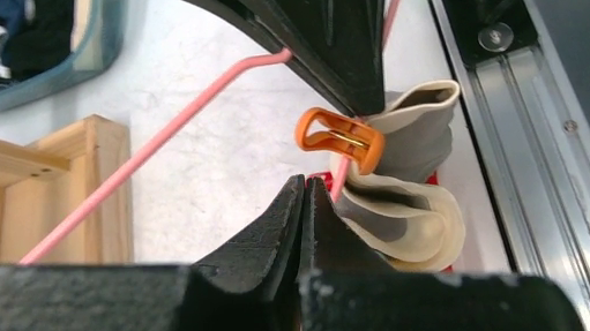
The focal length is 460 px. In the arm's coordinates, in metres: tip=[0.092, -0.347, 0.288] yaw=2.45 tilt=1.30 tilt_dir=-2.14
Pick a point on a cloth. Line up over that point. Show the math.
Cloth: at (424, 226)
Spot straight below the gripper: (366, 219)
Gap right in the image: about 0.022 m
Gap up in the image: about -0.003 m
Image right, in the arm's axes = (cos(yaw), sin(yaw)) = (cos(2.45), sin(2.45)) = (-0.770, 0.638)
Image up, in the arm's axes = (-sin(yaw), cos(yaw)) = (-0.638, -0.770)
Move = gap right * image right + gap up * image up = 0.022 * (-0.770, 0.638) + (-0.003) * (-0.638, -0.770) = (-0.015, 0.016) m
New position = tip + move = (0.092, -0.347) + (-0.015, 0.016) = (0.077, -0.331) m
Distance to move = sqrt((-0.015)^2 + 0.016^2) = 0.022 m
Lined up to begin with (within 0.02 m)? 0.022 >= 0.02, so no
